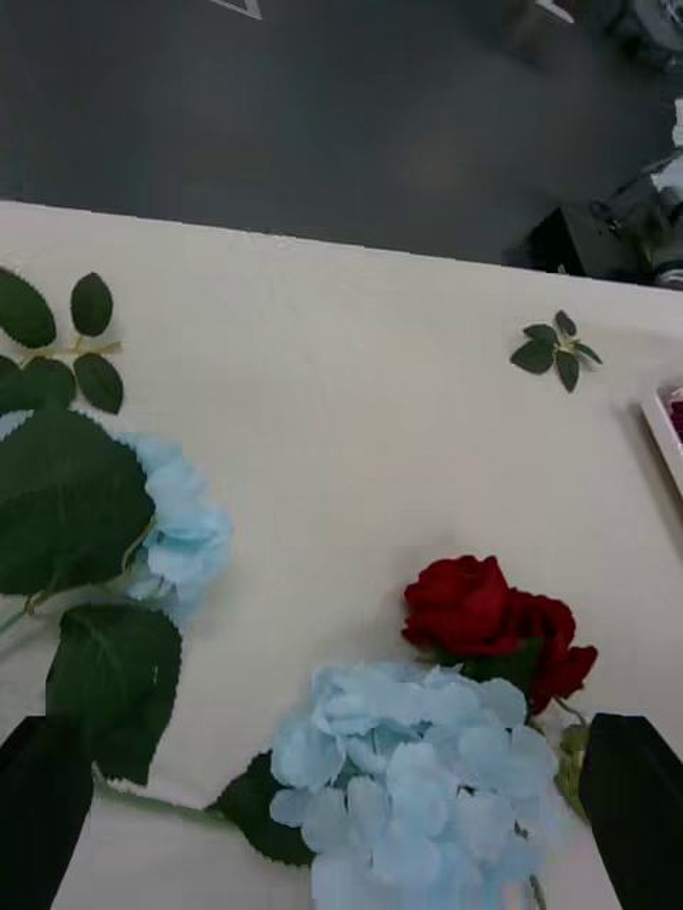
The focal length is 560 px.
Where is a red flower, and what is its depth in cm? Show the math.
Location: (466, 605)
Opposite edges: (418, 581), (586, 676)
Span in the image = √((586 − 418)² + (676 − 581)²) = 193 px
Actual span ≈ 14.2 cm
Distance from the camera = focal length × actual span / span in the image = 560 × 14.2 / 193 = 41.2 cm
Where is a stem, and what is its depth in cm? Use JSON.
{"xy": [576, 715], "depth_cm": 48.2}
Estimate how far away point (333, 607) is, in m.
0.409
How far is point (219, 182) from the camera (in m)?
1.681
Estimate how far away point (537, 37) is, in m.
3.549
